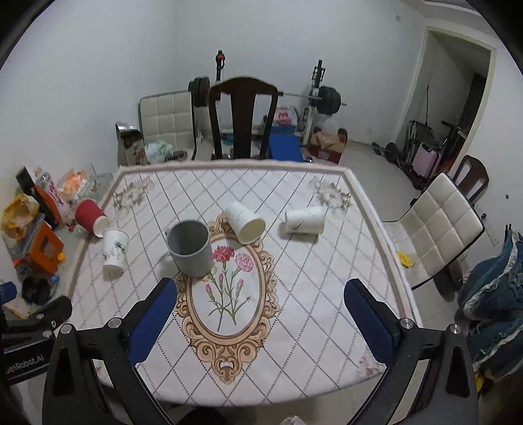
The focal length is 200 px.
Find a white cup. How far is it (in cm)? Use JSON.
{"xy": [247, 225], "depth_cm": 43.7}
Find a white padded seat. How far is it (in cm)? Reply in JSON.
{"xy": [166, 114], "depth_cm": 114.8}
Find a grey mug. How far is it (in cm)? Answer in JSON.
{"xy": [188, 241], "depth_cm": 39.7}
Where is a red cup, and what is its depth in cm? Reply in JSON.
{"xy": [90, 216], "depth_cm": 40.4}
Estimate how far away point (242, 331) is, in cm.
34.6
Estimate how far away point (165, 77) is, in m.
1.392
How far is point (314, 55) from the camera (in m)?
1.597
